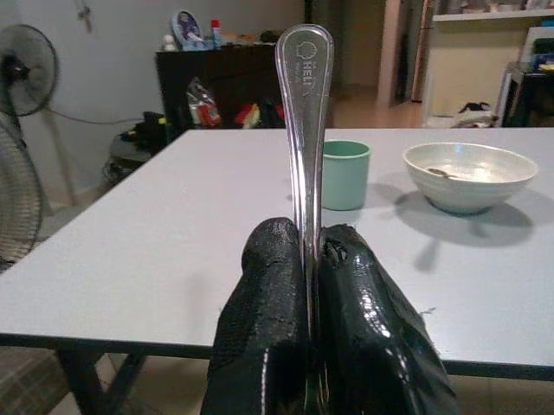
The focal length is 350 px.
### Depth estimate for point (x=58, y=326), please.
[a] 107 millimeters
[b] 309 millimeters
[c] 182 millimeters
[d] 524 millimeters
b

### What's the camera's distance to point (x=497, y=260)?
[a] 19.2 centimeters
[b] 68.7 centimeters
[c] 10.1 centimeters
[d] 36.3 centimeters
d

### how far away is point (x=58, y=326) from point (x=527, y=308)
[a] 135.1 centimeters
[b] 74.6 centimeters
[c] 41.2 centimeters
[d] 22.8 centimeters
c

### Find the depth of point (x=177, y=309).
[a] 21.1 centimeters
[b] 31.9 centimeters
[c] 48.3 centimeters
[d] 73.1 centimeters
b

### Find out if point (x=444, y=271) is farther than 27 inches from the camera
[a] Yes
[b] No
b

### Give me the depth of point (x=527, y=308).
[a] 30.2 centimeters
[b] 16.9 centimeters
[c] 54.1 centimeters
a

